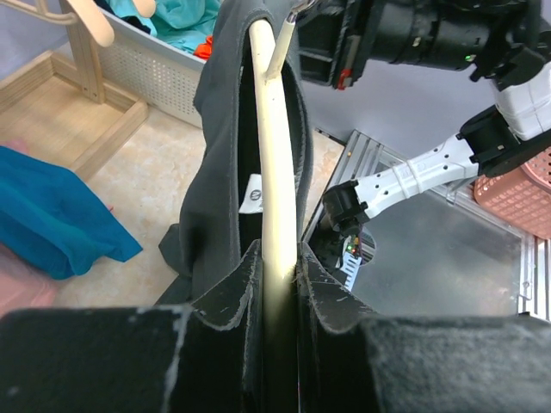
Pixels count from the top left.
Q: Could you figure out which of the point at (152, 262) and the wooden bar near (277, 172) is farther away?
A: The point at (152, 262)
